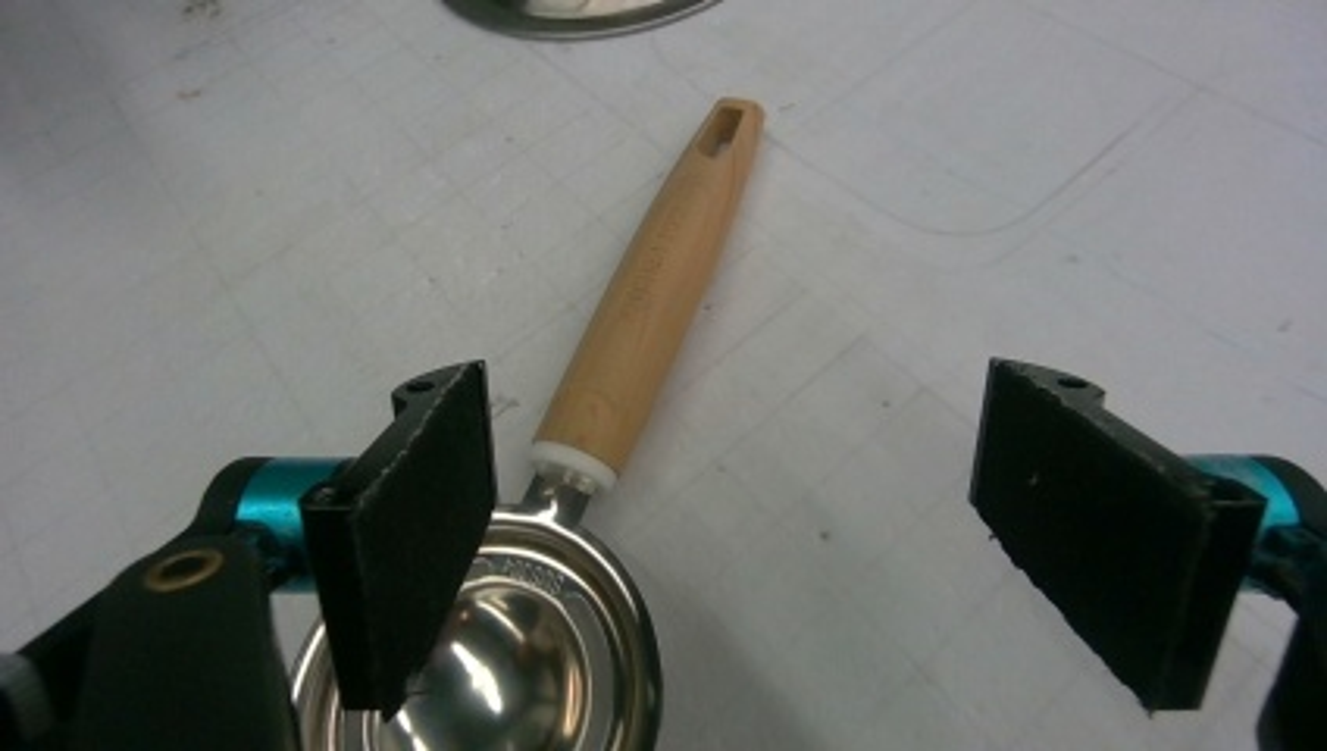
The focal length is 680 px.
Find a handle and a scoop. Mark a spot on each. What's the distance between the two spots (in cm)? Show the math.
Handle: pixel (614, 373), depth ≈ 15.0 cm
Scoop: pixel (539, 677), depth ≈ 12.7 cm
Gap in the image plane ≈ 5.8 cm
Depth gap = 15.0 - 12.7 = 2.3 cm
Distance = √(gap in the image plane² + depth gap²) = √(5.8² + 2.3²) = 6.2 cm
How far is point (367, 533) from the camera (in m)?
0.064
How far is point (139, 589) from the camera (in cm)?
5.6
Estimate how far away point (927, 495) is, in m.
0.147
